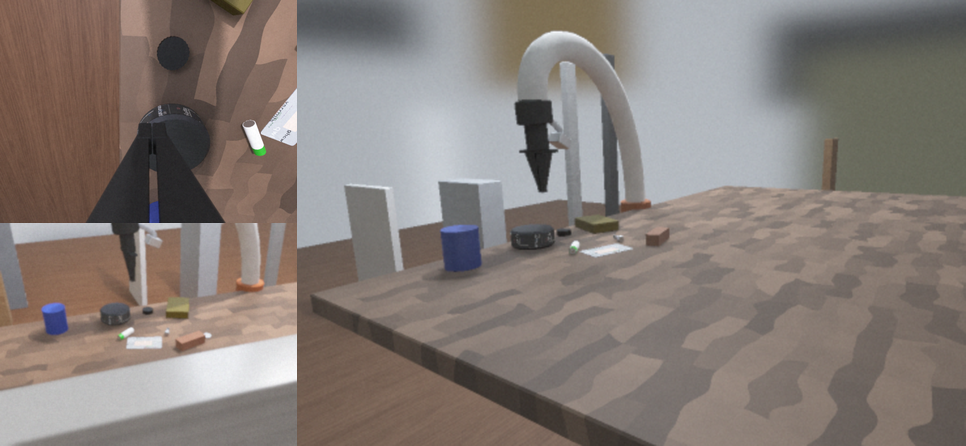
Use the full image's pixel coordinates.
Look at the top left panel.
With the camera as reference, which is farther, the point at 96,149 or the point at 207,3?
the point at 96,149

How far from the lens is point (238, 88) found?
19.6cm

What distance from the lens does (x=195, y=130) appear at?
0.18 m

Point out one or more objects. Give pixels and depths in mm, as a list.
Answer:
- can [181, 132]: 182 mm
- battery [254, 137]: 208 mm
- cap [173, 53]: 168 mm

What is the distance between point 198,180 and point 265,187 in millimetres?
107

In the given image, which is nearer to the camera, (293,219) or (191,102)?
(191,102)

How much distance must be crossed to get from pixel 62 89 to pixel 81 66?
0.619 feet

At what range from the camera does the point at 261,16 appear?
0.16 metres

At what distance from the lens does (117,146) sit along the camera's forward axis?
47.30 inches

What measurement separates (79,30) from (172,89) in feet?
2.86

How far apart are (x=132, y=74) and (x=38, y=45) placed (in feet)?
3.19

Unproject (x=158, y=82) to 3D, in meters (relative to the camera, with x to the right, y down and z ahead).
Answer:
(0.011, -0.032, 0.194)

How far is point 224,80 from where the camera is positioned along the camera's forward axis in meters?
0.19

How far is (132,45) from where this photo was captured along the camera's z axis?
0.18 meters

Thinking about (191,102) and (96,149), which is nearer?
(191,102)

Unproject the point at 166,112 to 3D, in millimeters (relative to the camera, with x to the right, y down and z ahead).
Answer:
(19, 1, 182)

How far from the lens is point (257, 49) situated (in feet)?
0.58

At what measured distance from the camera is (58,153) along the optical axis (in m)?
1.24
